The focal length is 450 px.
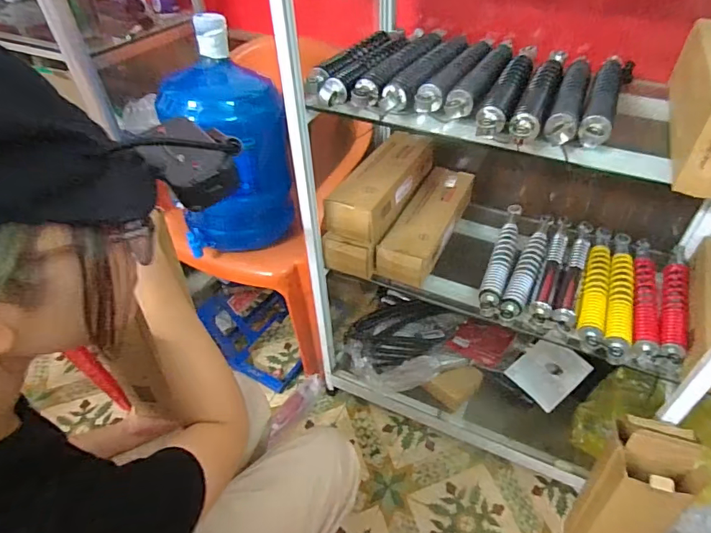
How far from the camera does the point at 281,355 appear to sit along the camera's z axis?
1.41 m

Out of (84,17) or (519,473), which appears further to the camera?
(519,473)

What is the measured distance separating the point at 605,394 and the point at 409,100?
0.85 meters

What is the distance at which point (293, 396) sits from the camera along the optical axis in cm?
125.9

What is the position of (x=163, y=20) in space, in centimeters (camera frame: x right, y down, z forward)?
(-48.4, -62.6, 118.2)

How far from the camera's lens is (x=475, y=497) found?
105.4 centimetres

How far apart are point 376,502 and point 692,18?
117.7 cm

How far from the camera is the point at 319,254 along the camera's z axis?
3.064ft

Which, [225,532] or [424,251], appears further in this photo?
[424,251]

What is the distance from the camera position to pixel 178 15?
46.54 inches

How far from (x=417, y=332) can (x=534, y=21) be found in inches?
30.68

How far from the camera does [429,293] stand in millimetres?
915

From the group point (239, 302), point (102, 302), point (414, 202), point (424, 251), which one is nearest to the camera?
point (102, 302)

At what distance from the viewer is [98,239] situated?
0.928ft

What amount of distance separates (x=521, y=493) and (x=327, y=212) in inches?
31.94

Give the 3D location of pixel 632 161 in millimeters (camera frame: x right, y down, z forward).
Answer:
(387, -147, 592)

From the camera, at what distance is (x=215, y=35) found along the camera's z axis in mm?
876

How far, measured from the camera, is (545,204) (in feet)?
3.61

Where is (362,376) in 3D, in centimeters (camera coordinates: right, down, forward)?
(2.0, 29.1, 117.9)

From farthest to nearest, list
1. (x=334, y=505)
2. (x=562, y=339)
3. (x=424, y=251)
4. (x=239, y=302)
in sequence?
(x=239, y=302)
(x=424, y=251)
(x=562, y=339)
(x=334, y=505)

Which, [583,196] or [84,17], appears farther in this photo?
[583,196]

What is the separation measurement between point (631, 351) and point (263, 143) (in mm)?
844

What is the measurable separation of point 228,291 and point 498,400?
829 millimetres
